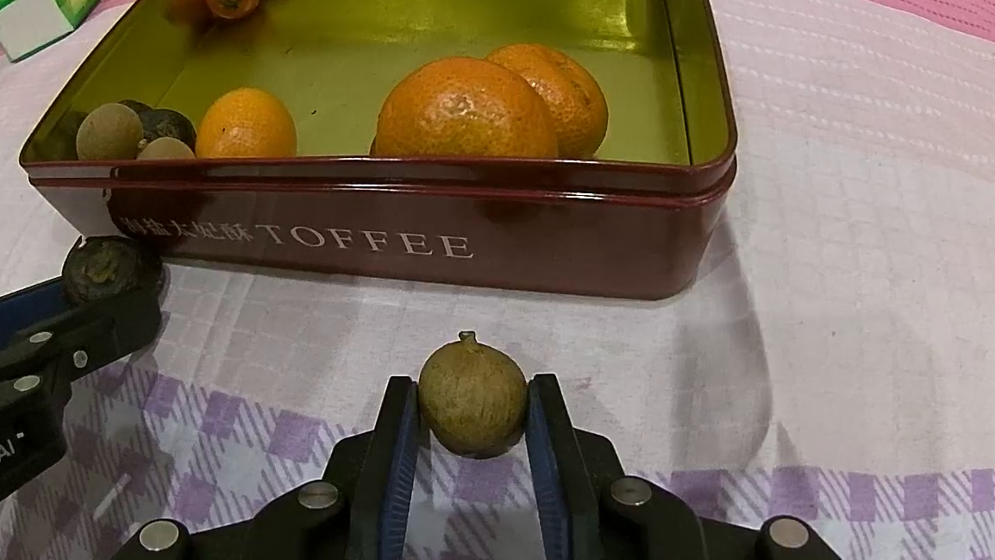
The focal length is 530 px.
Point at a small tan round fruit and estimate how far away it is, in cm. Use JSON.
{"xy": [471, 389], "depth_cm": 11.0}
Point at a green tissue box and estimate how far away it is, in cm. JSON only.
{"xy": [49, 0], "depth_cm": 28.9}
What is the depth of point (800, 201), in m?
0.146
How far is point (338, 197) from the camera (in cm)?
11.9
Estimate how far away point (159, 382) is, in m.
0.143
